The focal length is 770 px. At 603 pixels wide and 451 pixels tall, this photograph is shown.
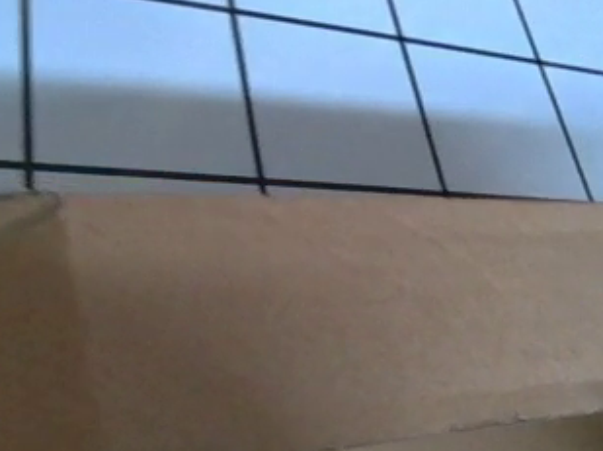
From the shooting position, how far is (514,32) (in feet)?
1.574

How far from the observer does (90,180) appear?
0.311 metres

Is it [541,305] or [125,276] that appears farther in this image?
[541,305]

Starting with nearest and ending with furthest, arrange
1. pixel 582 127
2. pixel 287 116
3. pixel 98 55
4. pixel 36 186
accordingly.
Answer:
pixel 36 186, pixel 98 55, pixel 287 116, pixel 582 127

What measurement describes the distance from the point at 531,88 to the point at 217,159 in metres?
0.215

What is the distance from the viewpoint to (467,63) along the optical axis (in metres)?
0.446

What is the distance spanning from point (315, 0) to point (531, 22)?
0.515 feet

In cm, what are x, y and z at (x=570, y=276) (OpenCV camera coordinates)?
(5.6, 1.1, 16.0)

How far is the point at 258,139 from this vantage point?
1.169ft

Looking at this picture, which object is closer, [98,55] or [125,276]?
[125,276]

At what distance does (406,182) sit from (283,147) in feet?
0.214

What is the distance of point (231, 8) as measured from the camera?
39.0 centimetres

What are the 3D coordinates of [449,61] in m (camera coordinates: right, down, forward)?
(0.084, -0.092, 0.440)

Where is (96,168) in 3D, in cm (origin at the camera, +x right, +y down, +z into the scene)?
(-8.4, -2.3, 31.6)

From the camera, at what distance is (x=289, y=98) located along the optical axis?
37.7 centimetres

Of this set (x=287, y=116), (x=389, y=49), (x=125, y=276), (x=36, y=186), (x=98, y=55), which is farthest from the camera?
(x=389, y=49)

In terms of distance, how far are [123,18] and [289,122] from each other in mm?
90

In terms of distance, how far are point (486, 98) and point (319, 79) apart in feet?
0.349

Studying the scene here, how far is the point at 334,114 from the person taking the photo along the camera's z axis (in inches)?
15.14

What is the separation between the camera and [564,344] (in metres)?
0.150

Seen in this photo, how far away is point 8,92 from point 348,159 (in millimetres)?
155

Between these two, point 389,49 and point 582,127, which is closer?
point 389,49

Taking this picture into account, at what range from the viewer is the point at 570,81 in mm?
480
